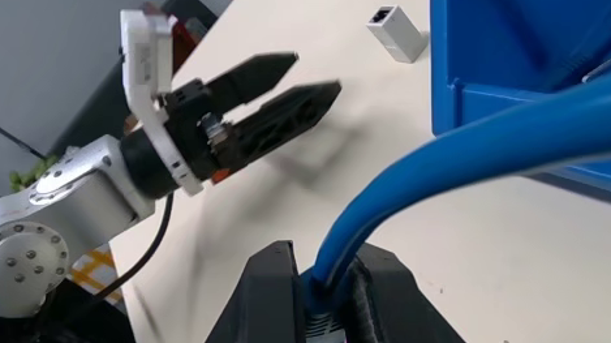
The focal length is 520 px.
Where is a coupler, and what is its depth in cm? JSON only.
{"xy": [396, 30], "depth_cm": 32.2}
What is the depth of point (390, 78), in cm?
33.9
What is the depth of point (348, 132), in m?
0.343
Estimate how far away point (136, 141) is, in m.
0.318
